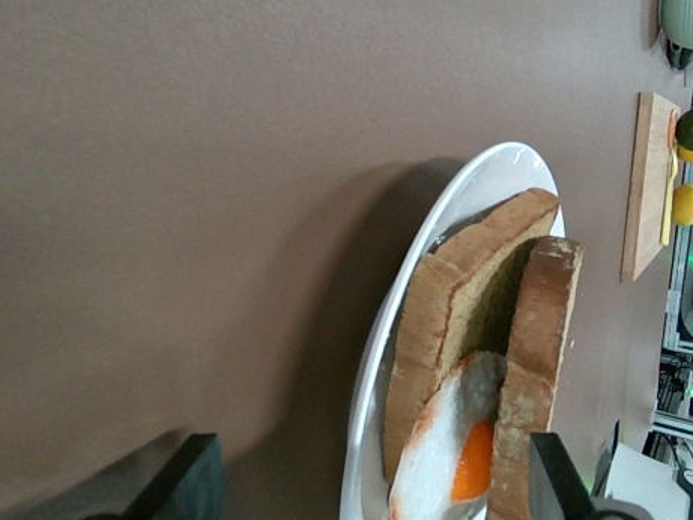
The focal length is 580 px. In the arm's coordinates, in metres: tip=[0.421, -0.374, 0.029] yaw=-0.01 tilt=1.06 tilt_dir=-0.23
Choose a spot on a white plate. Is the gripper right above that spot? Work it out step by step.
White plate: at (505, 170)
Going straight down, the gripper lands at: (281, 416)
Gap right in the picture ≈ 0.115 m
Gap up in the picture ≈ 0.060 m
Picture right, in the arm's axes = (cos(yaw), sin(yaw)) = (cos(-0.01), sin(-0.01)) = (1.000, -0.010)
Picture up, in the arm's axes = (-sin(yaw), cos(yaw)) = (0.010, 1.000)
Move = gap right × picture right + gap up × picture up = 0.115 × (1.000, -0.010) + 0.060 × (0.010, 1.000) = (0.116, 0.059) m
Goal = tip + move = (0.421, -0.374) + (0.116, 0.059) = (0.537, -0.315) m
Length of the move = √(0.116² + 0.059²) = 0.130 m
Lined up (within 0.02 m)? 0.130 ≥ 0.02, so no
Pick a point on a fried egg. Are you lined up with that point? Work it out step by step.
Fried egg: at (442, 480)
Going straight down, the gripper lands at: (281, 416)
Gap right in the picture ≈ 0.049 m
Gap up in the picture ≈ -0.047 m
Picture right, in the arm's axes = (cos(yaw), sin(yaw)) = (cos(-0.01), sin(-0.01)) = (1.000, -0.010)
Picture up, in the arm's axes = (-sin(yaw), cos(yaw)) = (0.010, 1.000)
Move = gap right × picture right + gap up × picture up = 0.049 × (1.000, -0.010) + (-0.047) × (0.010, 1.000) = (0.049, -0.047) m
Goal = tip + move = (0.421, -0.374) + (0.049, -0.047) = (0.470, -0.421) m
Length of the move = √(0.049² + (-0.047)²) = 0.068 m
Lined up (within 0.02 m)? 0.068 ≥ 0.02, so no
